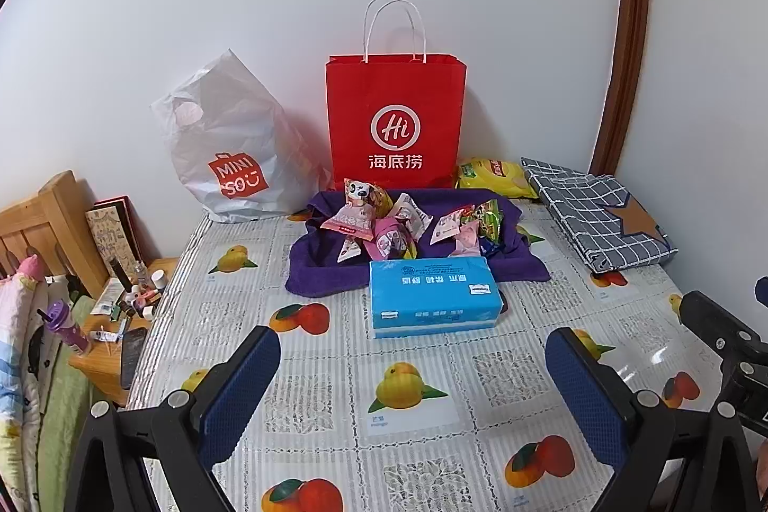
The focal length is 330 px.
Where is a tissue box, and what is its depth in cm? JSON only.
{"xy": [448, 294], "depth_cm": 37.6}
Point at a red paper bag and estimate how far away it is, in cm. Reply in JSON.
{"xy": [392, 107], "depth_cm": 51.0}
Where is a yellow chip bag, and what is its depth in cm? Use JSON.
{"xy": [501, 177], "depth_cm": 65.8}
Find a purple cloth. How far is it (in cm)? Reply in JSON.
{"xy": [316, 275], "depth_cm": 42.5}
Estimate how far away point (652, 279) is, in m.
0.483
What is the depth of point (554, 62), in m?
0.616
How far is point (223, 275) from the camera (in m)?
0.454
